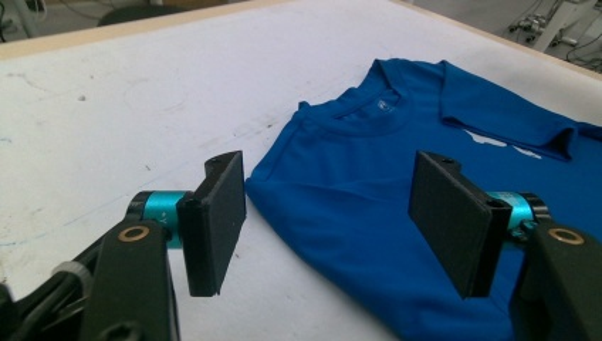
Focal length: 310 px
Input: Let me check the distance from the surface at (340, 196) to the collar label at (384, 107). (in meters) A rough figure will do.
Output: 0.12 metres
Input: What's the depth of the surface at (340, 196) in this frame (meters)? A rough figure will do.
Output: 0.19 metres
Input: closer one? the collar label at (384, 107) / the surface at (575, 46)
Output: the collar label at (384, 107)
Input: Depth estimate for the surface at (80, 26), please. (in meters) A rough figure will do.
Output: 1.67 metres
